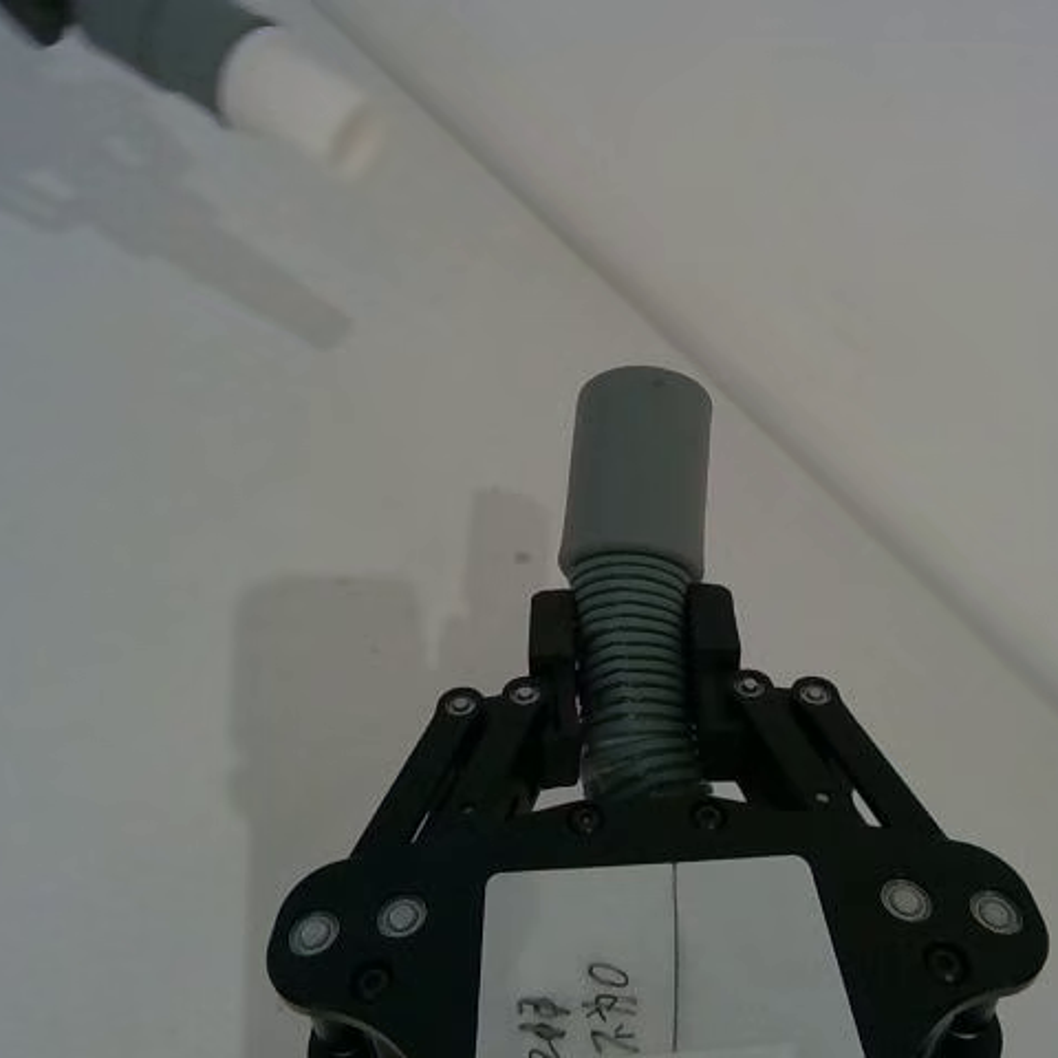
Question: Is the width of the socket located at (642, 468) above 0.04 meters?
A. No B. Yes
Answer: A

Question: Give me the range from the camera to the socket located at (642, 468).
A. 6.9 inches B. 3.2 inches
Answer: A

